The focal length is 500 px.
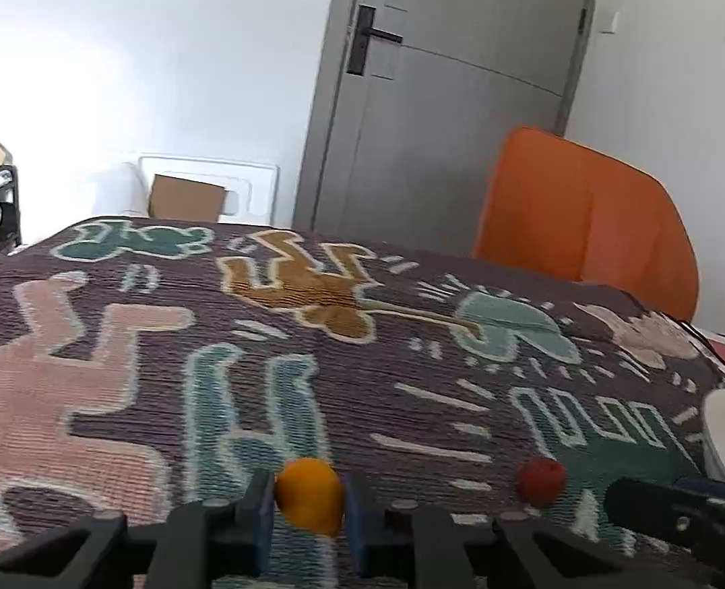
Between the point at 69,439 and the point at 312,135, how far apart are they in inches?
59.79

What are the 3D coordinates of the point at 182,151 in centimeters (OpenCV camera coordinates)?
(-57.9, -48.5, 153.6)

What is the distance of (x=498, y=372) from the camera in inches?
12.69

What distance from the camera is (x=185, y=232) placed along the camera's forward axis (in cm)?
42.7

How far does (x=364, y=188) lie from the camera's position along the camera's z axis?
1690mm

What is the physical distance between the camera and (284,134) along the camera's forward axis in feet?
5.15

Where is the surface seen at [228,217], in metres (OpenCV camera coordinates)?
(-0.441, -0.265, 1.627)

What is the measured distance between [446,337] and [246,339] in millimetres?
142

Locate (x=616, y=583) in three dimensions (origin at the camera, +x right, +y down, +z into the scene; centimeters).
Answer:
(4.1, 4.3, 6.1)

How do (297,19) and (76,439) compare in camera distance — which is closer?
(76,439)

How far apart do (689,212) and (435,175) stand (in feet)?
2.87

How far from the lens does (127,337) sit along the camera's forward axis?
0.876ft

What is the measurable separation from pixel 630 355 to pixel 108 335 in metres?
0.41

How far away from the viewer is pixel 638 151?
51.04 inches

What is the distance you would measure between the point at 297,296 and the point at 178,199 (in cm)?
135.3

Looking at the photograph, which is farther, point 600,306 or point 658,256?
point 658,256

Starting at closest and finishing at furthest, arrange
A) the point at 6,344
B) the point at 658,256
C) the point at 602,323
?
the point at 6,344
the point at 602,323
the point at 658,256

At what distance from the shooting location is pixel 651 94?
48.42 inches

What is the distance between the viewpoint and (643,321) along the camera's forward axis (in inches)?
19.32

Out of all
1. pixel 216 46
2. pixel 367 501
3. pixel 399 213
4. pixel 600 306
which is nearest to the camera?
pixel 367 501

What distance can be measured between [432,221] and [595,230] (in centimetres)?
98.5

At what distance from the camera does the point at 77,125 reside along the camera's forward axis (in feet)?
4.67

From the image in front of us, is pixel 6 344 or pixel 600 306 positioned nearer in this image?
pixel 6 344
